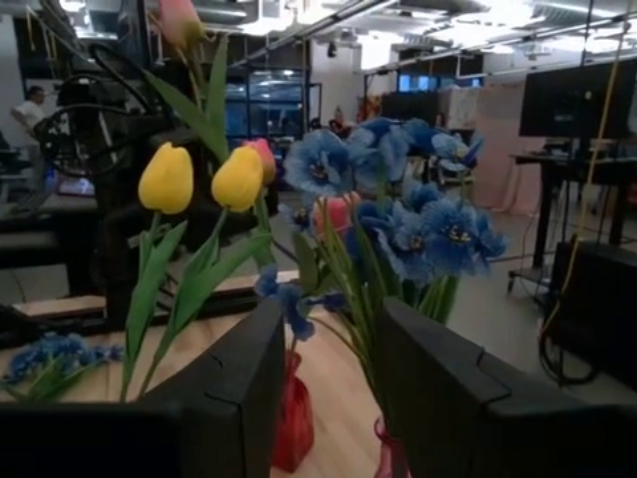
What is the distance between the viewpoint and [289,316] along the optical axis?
27.1cm

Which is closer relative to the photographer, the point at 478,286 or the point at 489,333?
the point at 489,333

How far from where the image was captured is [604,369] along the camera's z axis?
6.741ft

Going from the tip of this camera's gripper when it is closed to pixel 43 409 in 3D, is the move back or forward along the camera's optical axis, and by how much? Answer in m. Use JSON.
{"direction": "back", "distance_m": 0.076}

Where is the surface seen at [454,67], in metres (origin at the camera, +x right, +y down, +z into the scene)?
(1.657, -2.109, 5.364)

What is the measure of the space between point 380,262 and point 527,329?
2598 mm

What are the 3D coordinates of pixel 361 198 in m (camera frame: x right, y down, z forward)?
(0.020, -0.019, 0.207)

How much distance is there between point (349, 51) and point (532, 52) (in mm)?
2159

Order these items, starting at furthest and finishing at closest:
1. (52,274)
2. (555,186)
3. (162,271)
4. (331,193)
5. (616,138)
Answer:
1. (555,186)
2. (616,138)
3. (52,274)
4. (162,271)
5. (331,193)

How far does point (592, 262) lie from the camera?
2.05 m

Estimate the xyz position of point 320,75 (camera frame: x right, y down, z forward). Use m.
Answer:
(0.016, -2.088, 5.488)

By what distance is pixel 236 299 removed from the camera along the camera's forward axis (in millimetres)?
789

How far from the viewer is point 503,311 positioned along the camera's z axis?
108.01 inches

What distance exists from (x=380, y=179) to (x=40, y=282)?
1012mm

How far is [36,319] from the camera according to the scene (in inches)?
25.33

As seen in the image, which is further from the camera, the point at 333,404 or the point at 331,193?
the point at 333,404

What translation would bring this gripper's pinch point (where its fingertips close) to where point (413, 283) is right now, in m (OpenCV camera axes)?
(0.044, 0.004, 0.112)

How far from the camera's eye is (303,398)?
0.44m

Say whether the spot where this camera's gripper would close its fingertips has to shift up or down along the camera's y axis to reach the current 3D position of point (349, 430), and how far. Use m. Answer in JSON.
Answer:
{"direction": "down", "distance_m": 0.195}

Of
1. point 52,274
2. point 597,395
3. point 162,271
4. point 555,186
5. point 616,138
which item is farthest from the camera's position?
point 555,186

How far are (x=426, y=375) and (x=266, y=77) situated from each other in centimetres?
583.3

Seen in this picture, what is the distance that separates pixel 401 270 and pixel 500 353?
90.73 inches

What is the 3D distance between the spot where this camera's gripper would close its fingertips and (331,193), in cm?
8.9

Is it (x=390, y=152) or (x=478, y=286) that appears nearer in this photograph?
(x=390, y=152)

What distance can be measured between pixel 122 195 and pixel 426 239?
46.6 cm

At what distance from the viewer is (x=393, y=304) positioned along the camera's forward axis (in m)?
0.10

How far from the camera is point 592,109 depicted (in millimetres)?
2386
